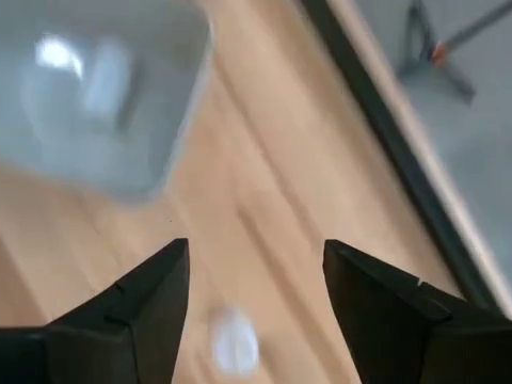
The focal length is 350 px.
**What's the remaining forward stroke to the bottle?
A: 10.0 inches
B: 18.3 inches
C: 5.5 inches
D: 33.4 inches**
C: 5.5 inches

**Horizontal alignment with the basket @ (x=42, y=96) requires moving which way, left or right?
A: left
B: right**
A: left

**how far away is the basket from the camera in this shot
A: 3.0 inches
B: 11.3 inches
C: 1.5 inches
D: 5.8 inches**
B: 11.3 inches

**Tell me the up/down offset of the basket relative to the end effector's line of sight in the wrist image.
A: 1.2 inches down
B: 1.2 inches up**
B: 1.2 inches up

**What up/down adjustment of the end effector, in its own frame, centers it on the bottle?
A: 6.7 inches up
B: 6.7 inches down**
B: 6.7 inches down

